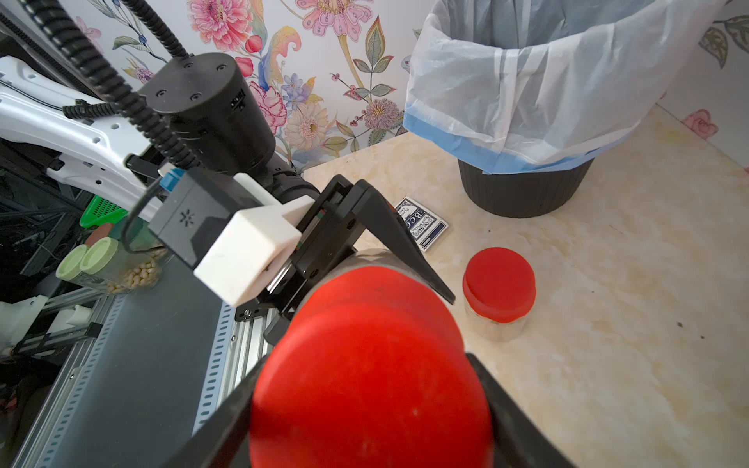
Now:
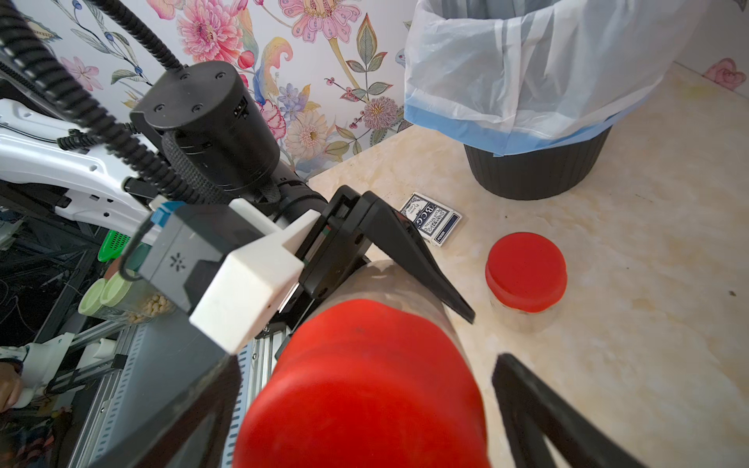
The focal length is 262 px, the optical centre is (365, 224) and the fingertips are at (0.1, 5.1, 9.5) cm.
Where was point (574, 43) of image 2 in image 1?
[564, 80]
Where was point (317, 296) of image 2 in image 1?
[308, 277]
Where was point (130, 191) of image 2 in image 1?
[132, 168]
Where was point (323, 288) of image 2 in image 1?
[315, 270]
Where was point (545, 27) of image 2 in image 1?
[540, 62]
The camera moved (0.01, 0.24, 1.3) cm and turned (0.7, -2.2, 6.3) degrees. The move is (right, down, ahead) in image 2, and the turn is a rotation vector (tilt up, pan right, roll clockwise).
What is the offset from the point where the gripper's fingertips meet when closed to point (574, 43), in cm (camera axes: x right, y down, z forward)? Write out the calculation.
Same point in image 1: (564, 80)
Lens distortion: small, but non-square pixels can throw off triangulation
Depth ≈ 20.5 cm
Right of the camera ≈ 16.4 cm
Down from the camera ≈ -13.3 cm
From the fingertips = (right, down, depth) − fingertips = (16.4, -13.3, 20.5) − (0.1, 5.1, 9.5) = (16.3, -18.4, 11.0) cm
Between the fingers? no
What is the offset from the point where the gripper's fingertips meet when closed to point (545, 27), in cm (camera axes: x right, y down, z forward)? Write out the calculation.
Same point in image 1: (540, 62)
Lens distortion: small, but non-square pixels can throw off triangulation
Depth ≈ 20.3 cm
Right of the camera ≈ 14.0 cm
Down from the camera ≈ -14.3 cm
From the fingertips = (right, down, depth) − fingertips = (14.0, -14.3, 20.3) − (0.1, 5.1, 9.5) = (13.9, -19.4, 10.8) cm
Between the fingers? no
